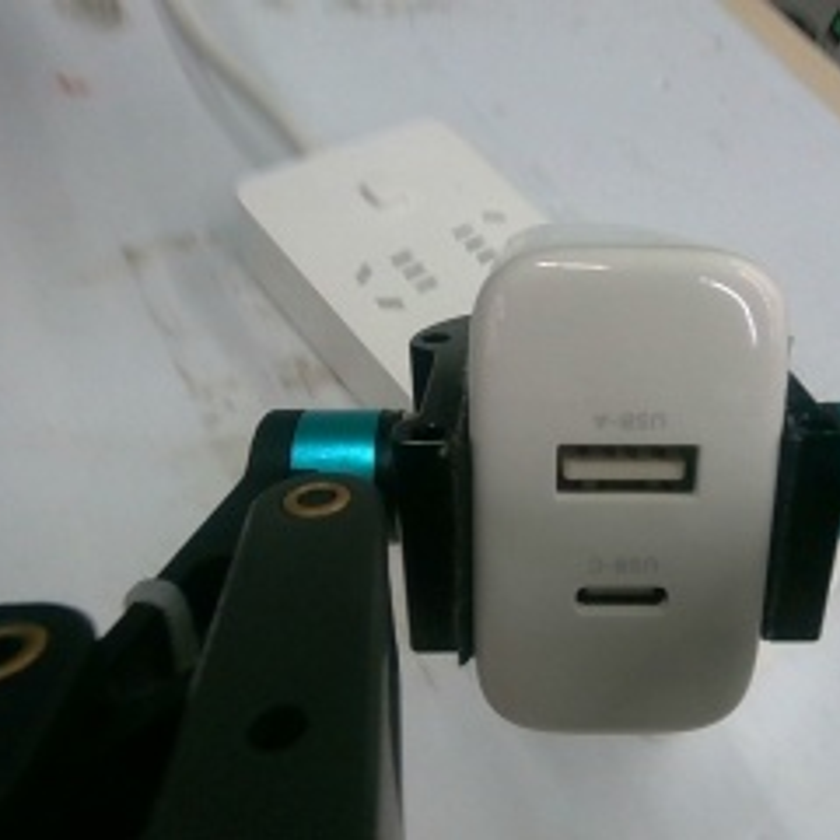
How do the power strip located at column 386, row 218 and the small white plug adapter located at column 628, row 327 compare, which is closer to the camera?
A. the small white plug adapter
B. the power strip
A

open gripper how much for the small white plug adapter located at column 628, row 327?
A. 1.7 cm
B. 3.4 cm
B

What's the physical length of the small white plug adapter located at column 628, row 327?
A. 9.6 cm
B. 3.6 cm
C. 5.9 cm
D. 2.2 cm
C

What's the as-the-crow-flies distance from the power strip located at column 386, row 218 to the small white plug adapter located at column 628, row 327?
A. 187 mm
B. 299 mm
A

